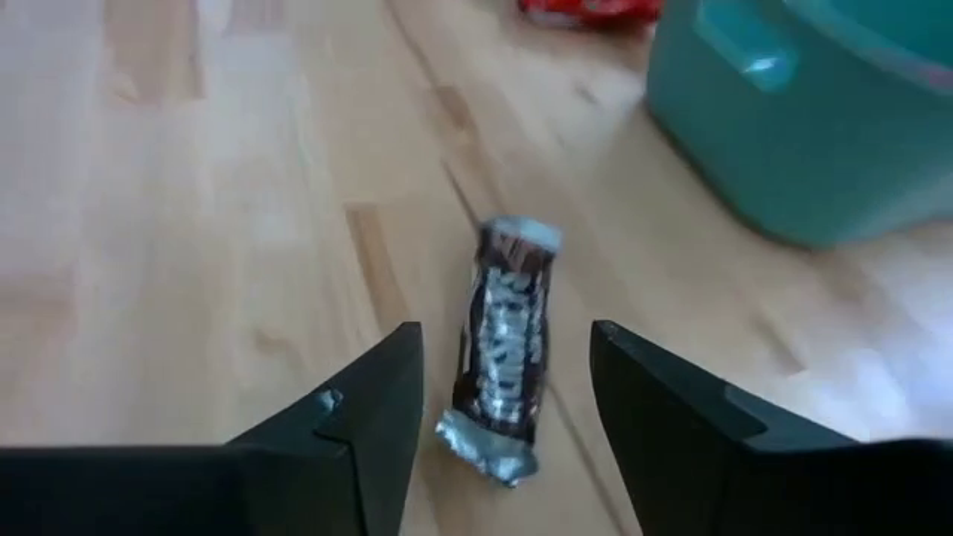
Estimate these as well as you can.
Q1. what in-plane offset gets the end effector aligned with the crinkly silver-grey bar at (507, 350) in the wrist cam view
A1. left: 0.002 m / down: 0.013 m

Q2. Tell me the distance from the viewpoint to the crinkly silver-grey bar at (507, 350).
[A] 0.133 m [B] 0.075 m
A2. A

